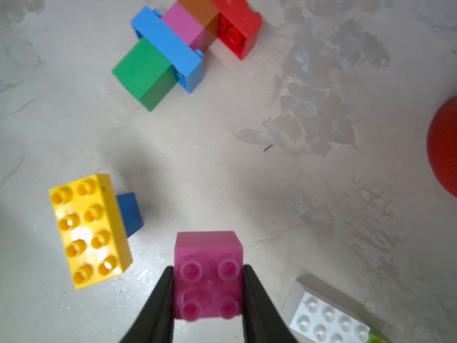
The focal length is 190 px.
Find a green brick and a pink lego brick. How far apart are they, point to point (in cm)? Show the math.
Green brick: at (144, 72), depth ≈ 15.8 cm
Pink lego brick: at (209, 251), depth ≈ 8.3 cm
Difference in the image plane ≈ 12.0 cm
Depth difference = 15.8 − 8.3 = 7.5 cm
Total distance = √(difference in the image plane² + depth difference²) = √(12.0² + 7.5²) = 14.2 cm
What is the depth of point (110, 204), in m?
0.13
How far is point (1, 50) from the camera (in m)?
0.19
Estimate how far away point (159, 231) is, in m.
0.19
